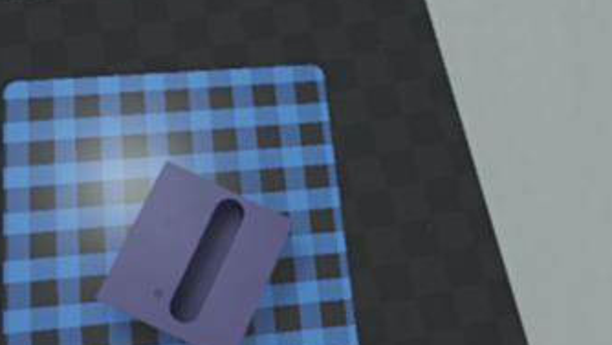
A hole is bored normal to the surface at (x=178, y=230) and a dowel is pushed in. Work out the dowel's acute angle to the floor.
89 degrees

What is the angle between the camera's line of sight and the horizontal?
75 degrees

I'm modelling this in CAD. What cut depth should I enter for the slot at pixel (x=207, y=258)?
47 mm

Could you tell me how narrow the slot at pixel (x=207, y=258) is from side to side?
32 mm

